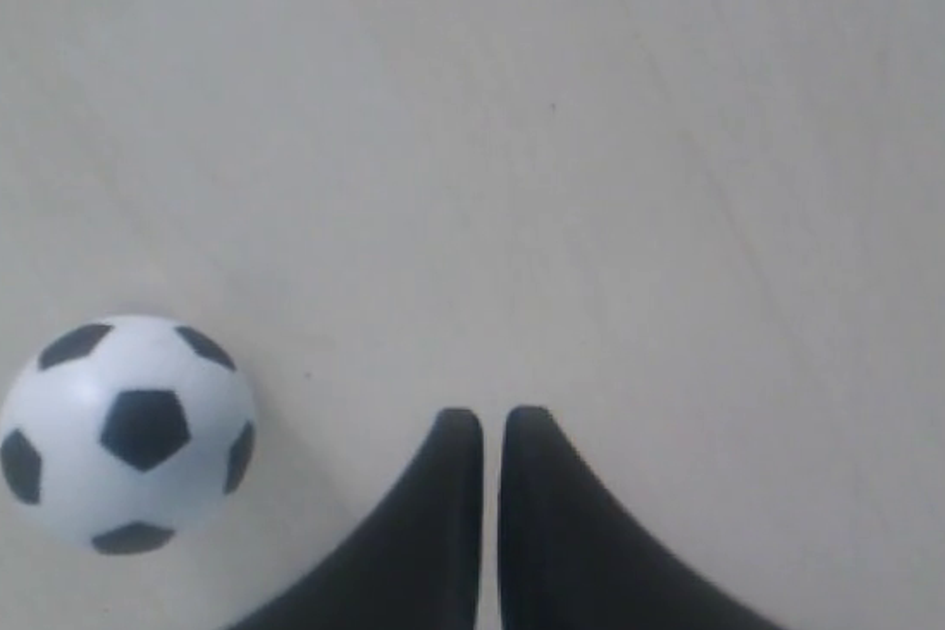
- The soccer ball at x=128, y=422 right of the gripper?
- No.
